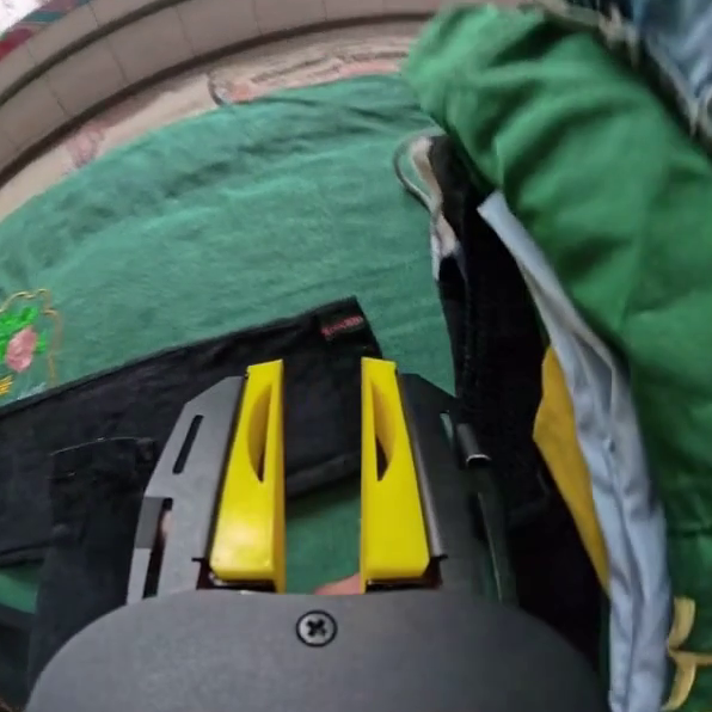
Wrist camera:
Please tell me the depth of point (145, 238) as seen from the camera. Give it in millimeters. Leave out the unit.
401
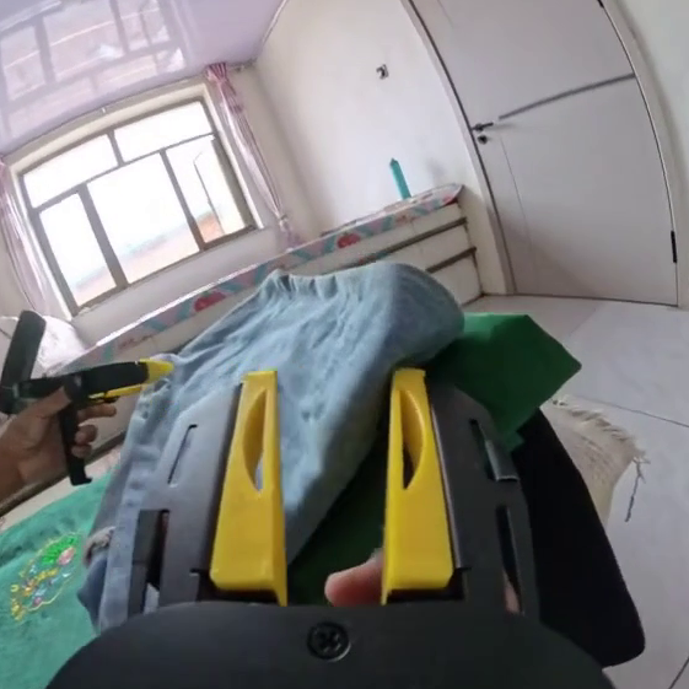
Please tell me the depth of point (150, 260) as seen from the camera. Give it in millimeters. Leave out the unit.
4122
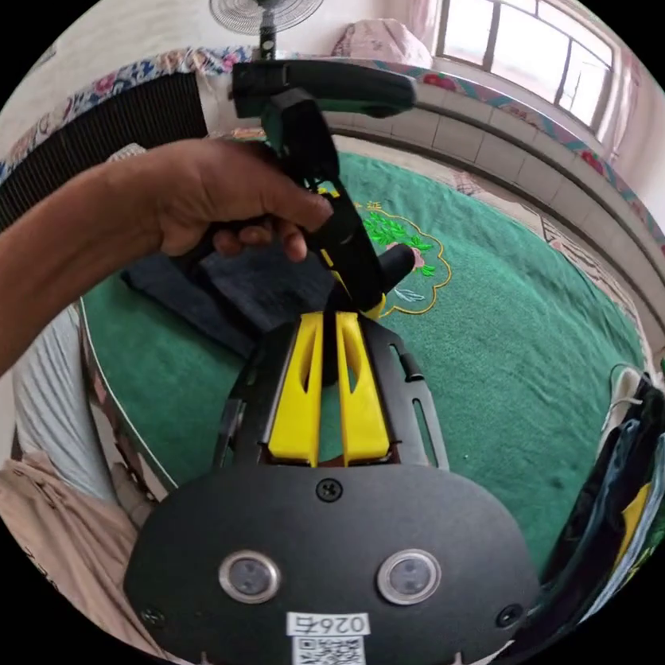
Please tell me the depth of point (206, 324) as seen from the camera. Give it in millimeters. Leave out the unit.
331
